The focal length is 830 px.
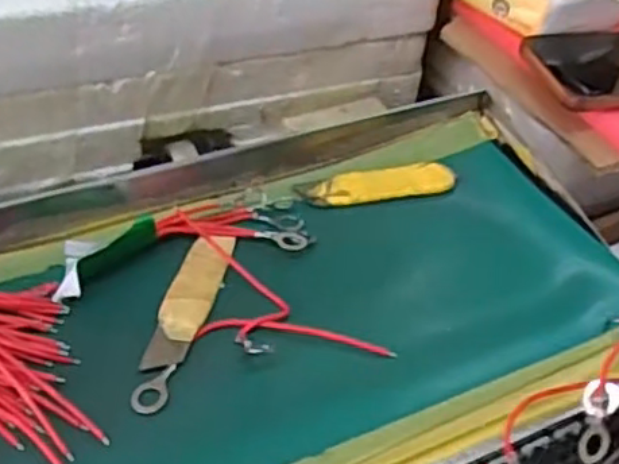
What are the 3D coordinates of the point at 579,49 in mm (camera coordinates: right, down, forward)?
(197, -133, 604)

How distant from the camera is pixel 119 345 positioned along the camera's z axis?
378mm

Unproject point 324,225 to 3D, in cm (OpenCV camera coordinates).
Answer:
(0.8, -0.3, 45.4)

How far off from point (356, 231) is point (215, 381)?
12.6 cm

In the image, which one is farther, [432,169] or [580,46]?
[580,46]

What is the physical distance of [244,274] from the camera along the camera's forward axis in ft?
1.375

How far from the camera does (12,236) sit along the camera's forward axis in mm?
414

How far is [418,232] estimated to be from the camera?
455 millimetres

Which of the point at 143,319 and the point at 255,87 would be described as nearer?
the point at 143,319

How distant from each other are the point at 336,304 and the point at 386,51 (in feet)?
0.935

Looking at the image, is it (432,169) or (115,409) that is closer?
(115,409)

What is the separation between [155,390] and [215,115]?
0.931 ft

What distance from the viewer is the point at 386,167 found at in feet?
1.610

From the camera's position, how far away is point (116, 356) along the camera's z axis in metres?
0.374

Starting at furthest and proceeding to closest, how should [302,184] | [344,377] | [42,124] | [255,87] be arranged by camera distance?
[255,87]
[42,124]
[302,184]
[344,377]

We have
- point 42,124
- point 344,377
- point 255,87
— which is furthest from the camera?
point 255,87

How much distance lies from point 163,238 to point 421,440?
16.8 cm

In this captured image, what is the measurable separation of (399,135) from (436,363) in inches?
6.54

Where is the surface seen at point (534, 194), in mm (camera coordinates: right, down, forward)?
(131, -22, 483)

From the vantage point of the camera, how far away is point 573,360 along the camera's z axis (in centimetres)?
39.0

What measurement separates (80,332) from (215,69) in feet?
0.834

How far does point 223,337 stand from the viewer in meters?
0.387

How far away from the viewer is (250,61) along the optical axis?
0.582 m
